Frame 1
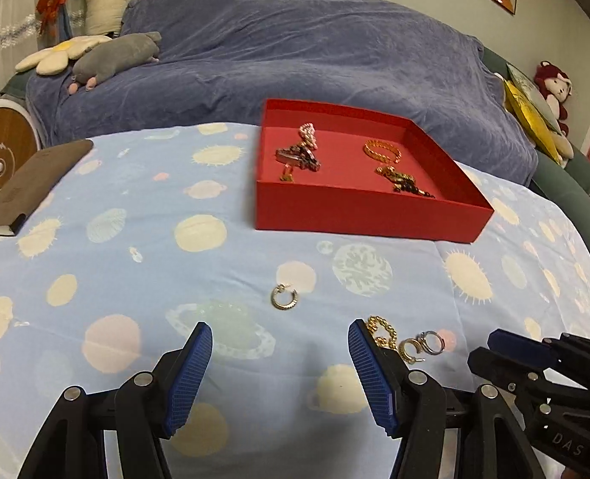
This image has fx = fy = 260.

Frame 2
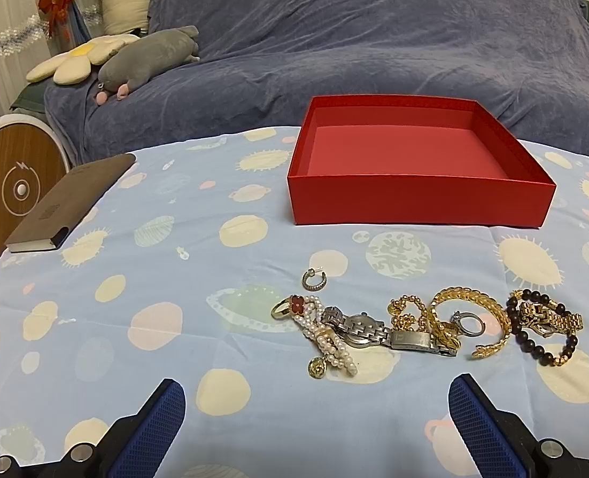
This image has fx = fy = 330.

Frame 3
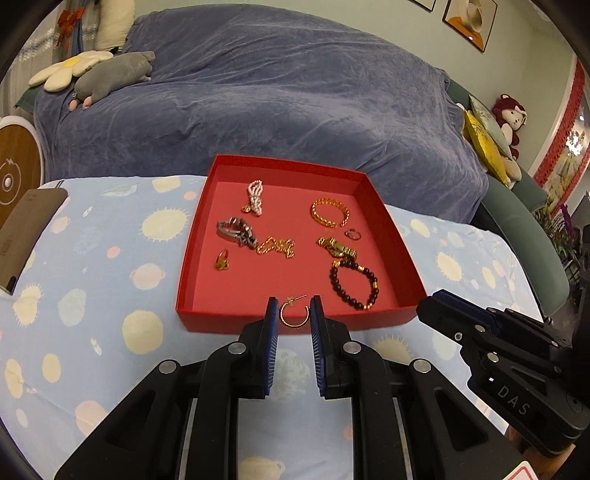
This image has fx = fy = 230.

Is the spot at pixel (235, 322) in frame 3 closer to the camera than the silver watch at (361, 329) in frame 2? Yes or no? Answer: Yes.
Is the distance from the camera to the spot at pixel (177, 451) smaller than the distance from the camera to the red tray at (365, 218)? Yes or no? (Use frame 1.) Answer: Yes.
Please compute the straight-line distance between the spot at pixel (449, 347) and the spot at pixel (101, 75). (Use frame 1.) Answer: Approximately 1.214 m.
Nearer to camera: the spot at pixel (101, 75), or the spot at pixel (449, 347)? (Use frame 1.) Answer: The spot at pixel (449, 347).
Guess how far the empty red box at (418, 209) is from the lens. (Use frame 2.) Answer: Approximately 0.266 m.
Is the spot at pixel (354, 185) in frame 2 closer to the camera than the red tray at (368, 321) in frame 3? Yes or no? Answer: No.
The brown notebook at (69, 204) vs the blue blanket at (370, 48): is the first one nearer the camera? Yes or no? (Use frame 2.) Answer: Yes.
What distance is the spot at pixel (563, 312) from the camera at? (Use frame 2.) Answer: Approximately 0.183 m.
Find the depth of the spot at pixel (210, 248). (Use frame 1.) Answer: Approximately 0.201 m.
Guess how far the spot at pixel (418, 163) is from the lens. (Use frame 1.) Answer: Approximately 0.363 m.
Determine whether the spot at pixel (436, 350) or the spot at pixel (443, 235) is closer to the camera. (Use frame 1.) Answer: The spot at pixel (436, 350).
